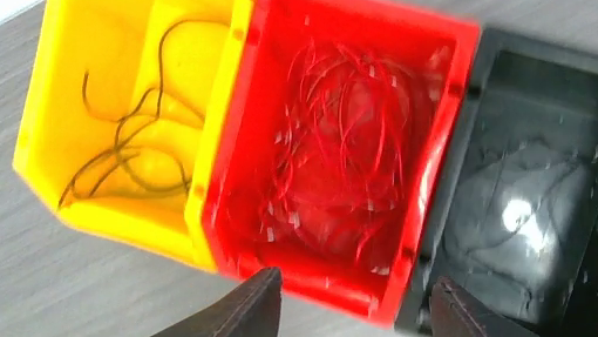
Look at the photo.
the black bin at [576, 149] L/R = right
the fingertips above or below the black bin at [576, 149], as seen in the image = below
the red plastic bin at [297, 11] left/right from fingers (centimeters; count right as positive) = -3.5
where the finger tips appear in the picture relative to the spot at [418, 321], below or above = above
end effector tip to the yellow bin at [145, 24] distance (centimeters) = 28.5
